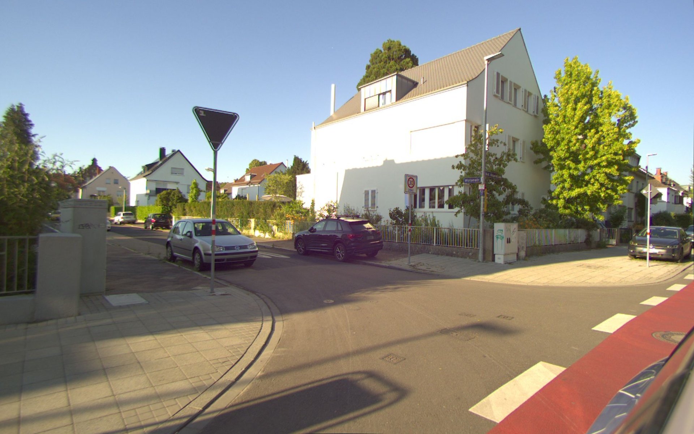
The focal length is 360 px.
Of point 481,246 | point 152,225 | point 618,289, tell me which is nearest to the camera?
point 618,289

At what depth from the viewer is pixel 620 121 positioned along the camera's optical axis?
20.9 metres

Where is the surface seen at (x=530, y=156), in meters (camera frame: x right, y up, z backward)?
(11.11, 3.22, -21.18)

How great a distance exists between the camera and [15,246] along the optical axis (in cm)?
488

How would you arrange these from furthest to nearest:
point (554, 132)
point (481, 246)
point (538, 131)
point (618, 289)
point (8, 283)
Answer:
1. point (538, 131)
2. point (554, 132)
3. point (481, 246)
4. point (618, 289)
5. point (8, 283)

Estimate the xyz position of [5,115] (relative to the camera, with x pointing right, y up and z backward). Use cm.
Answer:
(-4218, 1175, -4493)

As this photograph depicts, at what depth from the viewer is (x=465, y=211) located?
1489cm

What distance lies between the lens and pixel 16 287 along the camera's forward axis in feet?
16.5

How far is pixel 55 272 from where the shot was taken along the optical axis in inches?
192

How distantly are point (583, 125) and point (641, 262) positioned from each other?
855cm

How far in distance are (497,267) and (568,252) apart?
23.1 ft

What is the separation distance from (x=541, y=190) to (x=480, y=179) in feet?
38.8

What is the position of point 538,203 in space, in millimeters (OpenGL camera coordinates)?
(12034, 567, -22014)

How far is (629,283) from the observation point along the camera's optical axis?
9725mm

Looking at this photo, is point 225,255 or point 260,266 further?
point 260,266

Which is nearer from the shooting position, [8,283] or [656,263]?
[8,283]

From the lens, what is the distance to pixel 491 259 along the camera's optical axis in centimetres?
1284

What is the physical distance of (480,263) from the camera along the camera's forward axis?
12343 mm

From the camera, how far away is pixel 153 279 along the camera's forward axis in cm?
833

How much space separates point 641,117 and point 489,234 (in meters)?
14.4

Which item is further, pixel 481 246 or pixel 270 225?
pixel 270 225

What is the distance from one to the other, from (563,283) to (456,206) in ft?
25.5

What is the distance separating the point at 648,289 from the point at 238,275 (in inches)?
397
